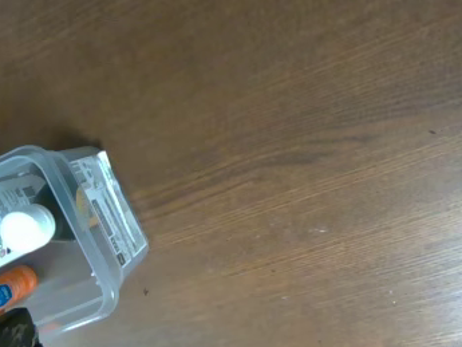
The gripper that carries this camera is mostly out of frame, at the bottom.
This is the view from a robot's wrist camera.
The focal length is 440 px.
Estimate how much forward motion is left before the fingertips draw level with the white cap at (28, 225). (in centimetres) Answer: 17.2 centimetres
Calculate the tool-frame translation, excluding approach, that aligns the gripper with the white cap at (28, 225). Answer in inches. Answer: left 5.6 inches, then down 3.1 inches
